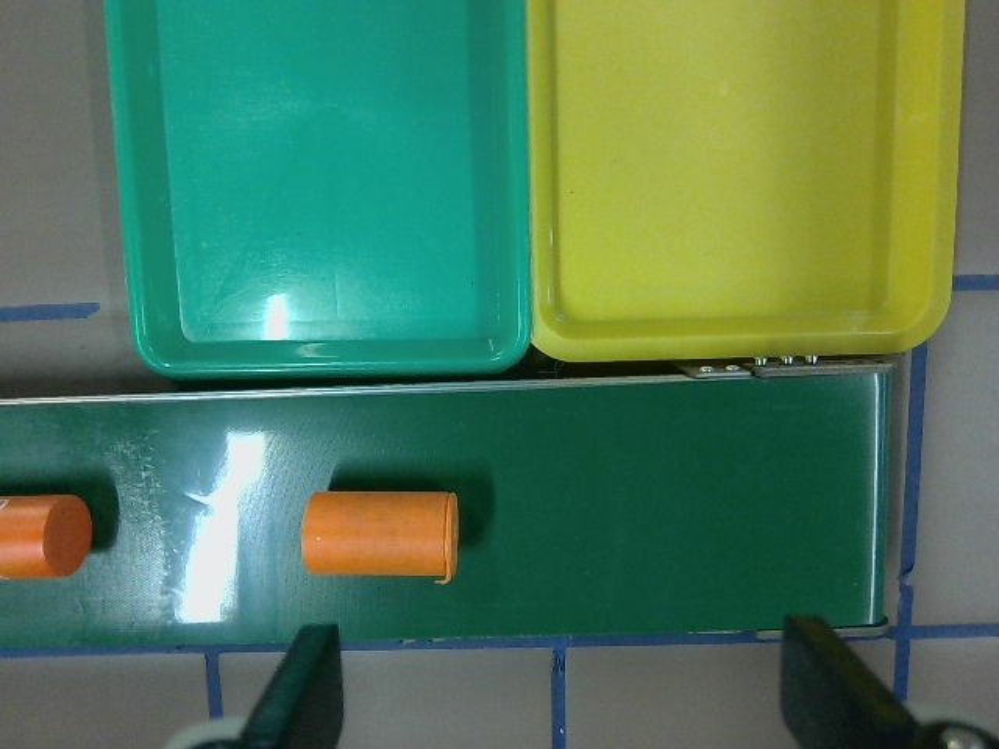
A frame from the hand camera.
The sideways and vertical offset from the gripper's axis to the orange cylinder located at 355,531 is 9.4 centimeters to the left and 5.5 centimeters down.
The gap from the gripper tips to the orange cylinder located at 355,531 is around 26.0 centimeters.
